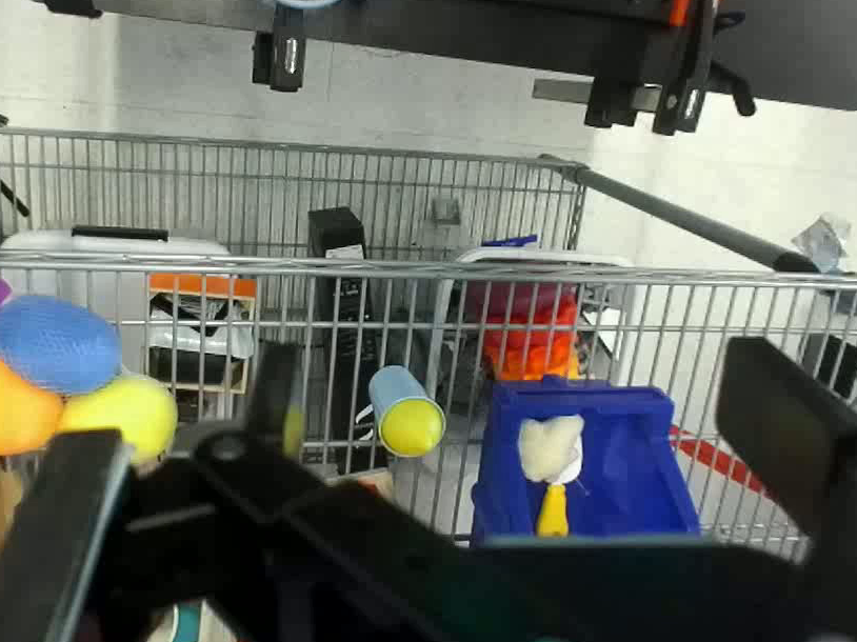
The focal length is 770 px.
**Question:** Left or right: which way does the cup travel to reach the blue tray at (630, 499) in this shot?
(a) left (b) right
**Answer:** (b) right

**Question:** Seen in the photo, is the blue egg positioned left or right of the blue tray at (630, 499)?
(a) left (b) right
**Answer:** (a) left

**Question:** If the robot picked up the blue egg and carried it over to the blue tray at (630, 499), would it move up or down in the image?
(a) down (b) up
**Answer:** (a) down

**Question:** Would you say the cup is narrower than 2.6 inches?
(a) No (b) Yes
**Answer:** (b) Yes

